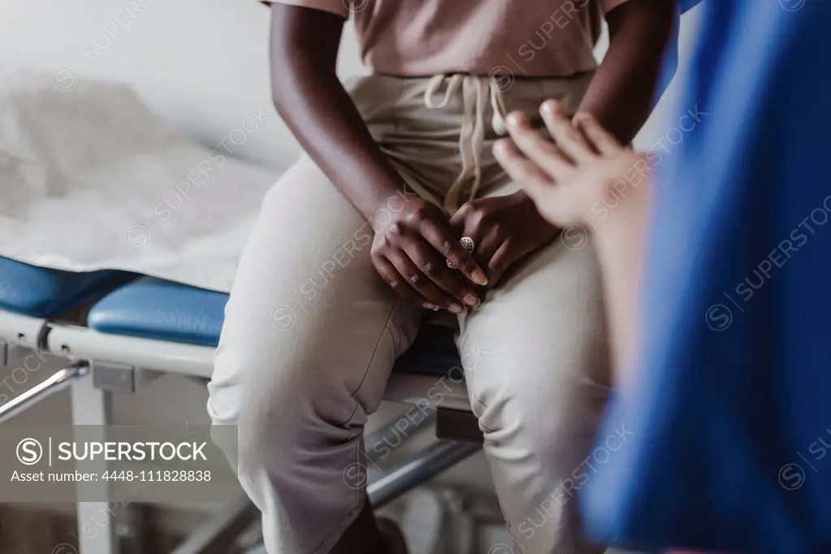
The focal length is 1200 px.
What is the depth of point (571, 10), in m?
1.546
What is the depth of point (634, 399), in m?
0.916
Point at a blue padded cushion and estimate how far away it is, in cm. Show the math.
Pixel: (207, 320)
Edges: (95, 305), (456, 355)
Apparent span = √((456 - 95)² + (355 - 305)²) = 364 px
Physical span ≈ 47.3 cm
Depth = focal length · physical span / apparent span = 1200 · 47.3 / 364 = 155.9 cm
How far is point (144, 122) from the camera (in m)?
2.052
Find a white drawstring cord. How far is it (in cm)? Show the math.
Pixel: (469, 124)
Edges: (452, 213), (469, 75)
Apparent span = √((469 - 452)² + (213 - 75)²) = 139 px
Physical span ≈ 17.5 cm
Depth = focal length · physical span / apparent span = 1200 · 17.5 / 139 = 151.1 cm
